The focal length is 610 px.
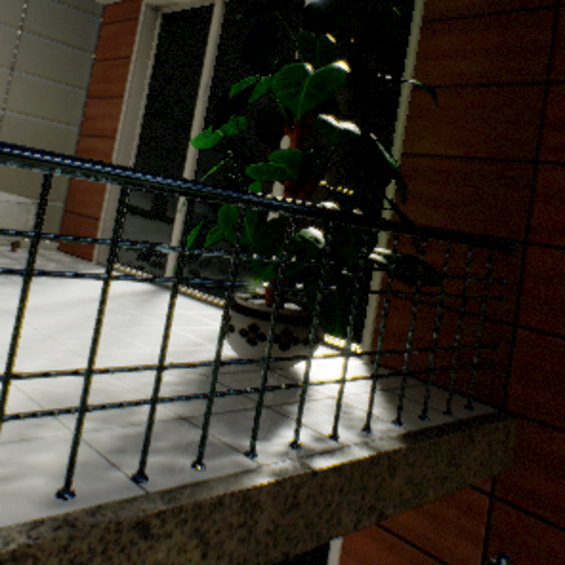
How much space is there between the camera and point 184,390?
3.15 m

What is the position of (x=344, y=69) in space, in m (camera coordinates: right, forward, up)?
(0.34, 3.22, 1.19)

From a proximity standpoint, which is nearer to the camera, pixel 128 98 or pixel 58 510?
pixel 58 510

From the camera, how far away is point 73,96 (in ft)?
24.9

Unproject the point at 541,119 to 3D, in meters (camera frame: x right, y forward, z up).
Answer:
(1.61, 3.67, 1.03)

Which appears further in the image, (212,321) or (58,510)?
(212,321)

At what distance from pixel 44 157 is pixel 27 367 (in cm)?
170

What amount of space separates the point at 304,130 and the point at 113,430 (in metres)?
2.16

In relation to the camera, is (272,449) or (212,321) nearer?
(272,449)

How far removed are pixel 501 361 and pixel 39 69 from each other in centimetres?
630

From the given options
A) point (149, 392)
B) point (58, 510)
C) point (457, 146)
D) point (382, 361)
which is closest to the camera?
point (58, 510)

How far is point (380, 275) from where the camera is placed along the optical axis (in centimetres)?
446

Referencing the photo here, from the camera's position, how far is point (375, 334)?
4.51m

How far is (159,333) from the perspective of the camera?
4.28 metres

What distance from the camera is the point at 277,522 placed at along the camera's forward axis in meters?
2.39

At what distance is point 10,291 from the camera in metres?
4.80

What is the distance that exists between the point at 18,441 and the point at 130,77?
223 inches

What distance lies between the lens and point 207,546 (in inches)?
84.7

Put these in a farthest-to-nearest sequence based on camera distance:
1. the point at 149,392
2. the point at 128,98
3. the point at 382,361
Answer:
the point at 128,98 > the point at 382,361 > the point at 149,392

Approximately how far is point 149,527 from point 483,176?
296cm

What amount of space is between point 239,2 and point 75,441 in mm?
5279

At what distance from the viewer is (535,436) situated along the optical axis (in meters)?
3.74

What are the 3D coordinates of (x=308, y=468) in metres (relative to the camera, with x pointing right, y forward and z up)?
(0.10, 2.48, -0.67)
